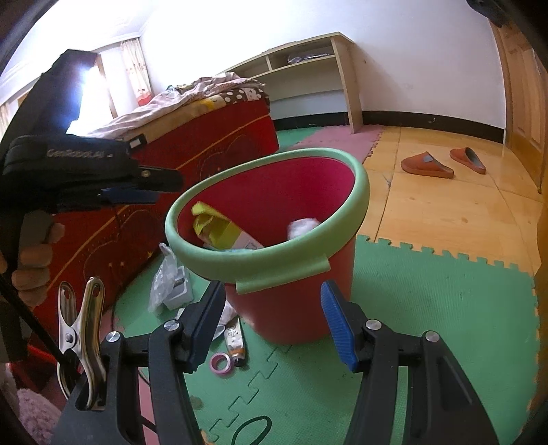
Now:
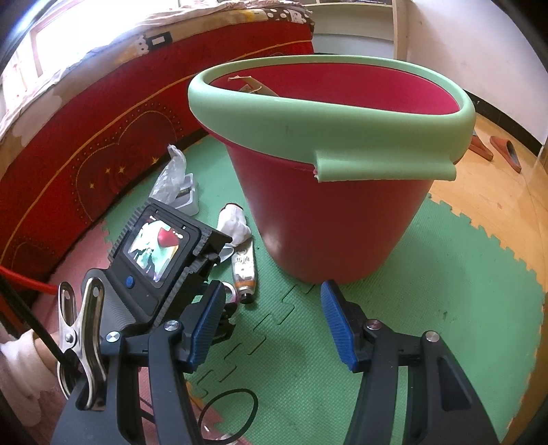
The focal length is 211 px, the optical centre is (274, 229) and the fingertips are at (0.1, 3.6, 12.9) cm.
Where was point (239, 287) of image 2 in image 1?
[232, 355]
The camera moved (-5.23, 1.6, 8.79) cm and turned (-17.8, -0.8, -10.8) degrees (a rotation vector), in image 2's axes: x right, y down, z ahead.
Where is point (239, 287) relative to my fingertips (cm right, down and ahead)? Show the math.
Match in image 1: (232, 355)
Lens distortion: too large to triangulate
Estimated depth: about 29.2 cm
Right of the camera: about -5.1 cm
Down from the camera: about 8.4 cm
Offset = (right, down, depth) - fingertips = (-5.1, 8.4, 29.2) - (0.1, 3.6, 12.9) = (-5.2, 4.8, 16.3) cm
Is that point where the fingertips would close? no
